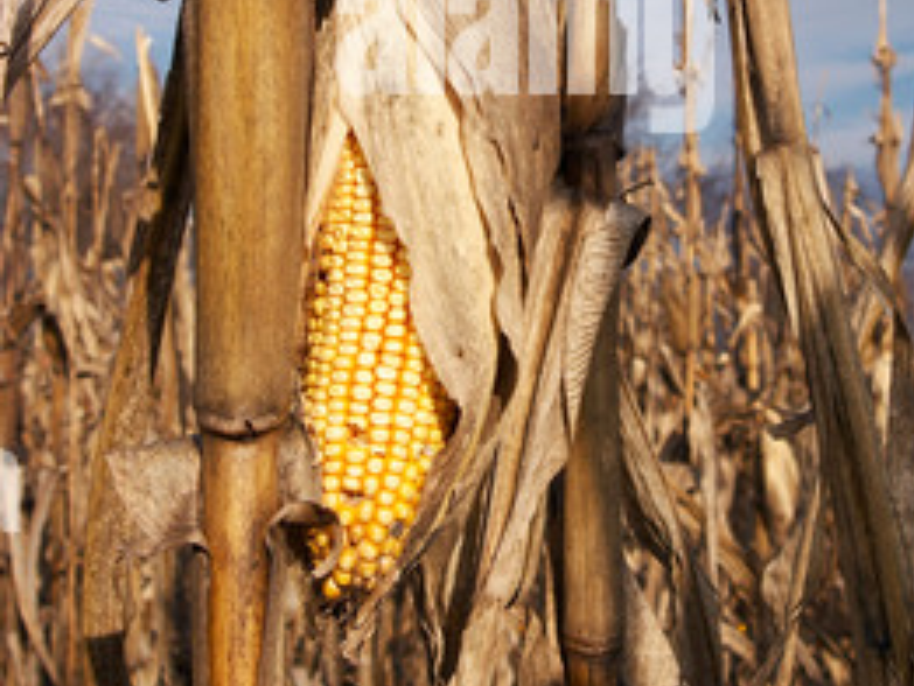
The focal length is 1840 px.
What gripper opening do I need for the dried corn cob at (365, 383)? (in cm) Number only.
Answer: 3.8
